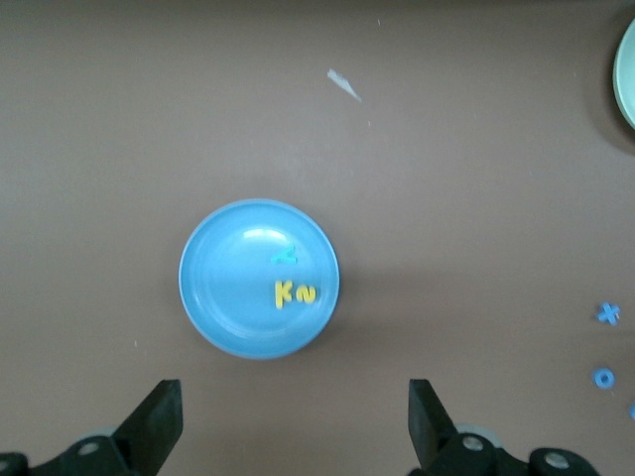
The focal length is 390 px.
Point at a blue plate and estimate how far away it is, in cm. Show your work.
Pixel: (259, 273)
Endpoints: (259, 199), (259, 358)
Span in pixels = 358 − 199 = 159 px
Real span ≈ 19.9 cm
Distance from the camera = focal length × real span / span in pixels = 390 × 19.9 / 159 = 48.8 cm
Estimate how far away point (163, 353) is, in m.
0.50
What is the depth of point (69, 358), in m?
0.50
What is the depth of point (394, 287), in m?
0.50
